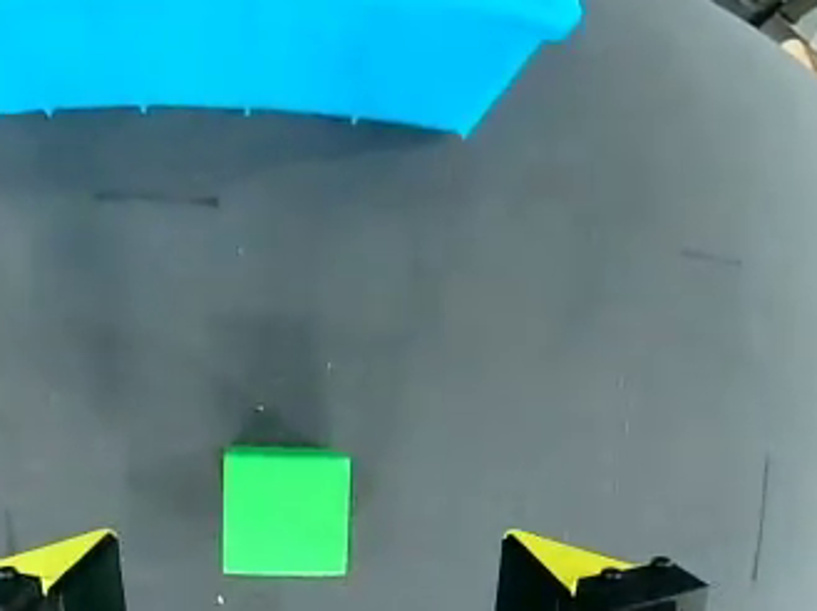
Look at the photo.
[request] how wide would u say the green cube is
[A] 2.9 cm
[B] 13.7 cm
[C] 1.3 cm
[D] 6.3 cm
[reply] A
